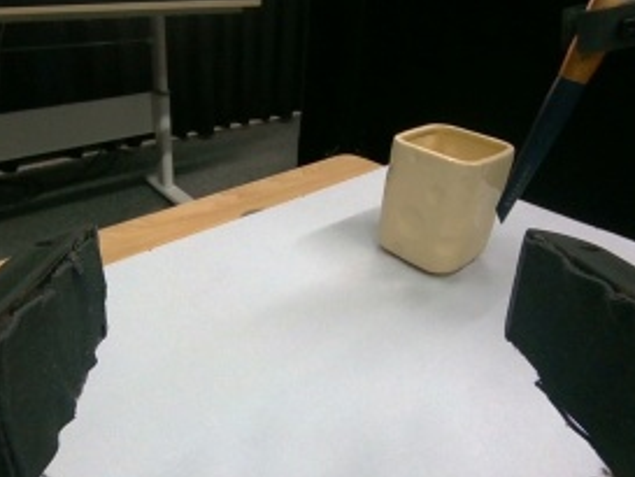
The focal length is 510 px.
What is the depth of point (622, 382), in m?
0.073
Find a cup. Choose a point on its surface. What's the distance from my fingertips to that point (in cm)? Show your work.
Where the fingertips would meet: at (303, 271), depth ~ 11.4 cm
Cup: at (450, 161), depth ~ 39.8 cm
Forward = object depth - fingertip depth = 39.8 - 11.4 = 28.4 cm
Right of the fingertips ~ 14.0 cm
Down from the fingertips ~ -6.8 cm
Straight-line distance = sqrt(forward**2 + right**2 + down**2) = sqrt(28.4**2 + 14.0**2 + (-6.8)**2) = 32.4 cm
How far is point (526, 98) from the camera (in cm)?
101.7
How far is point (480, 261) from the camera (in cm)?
47.8
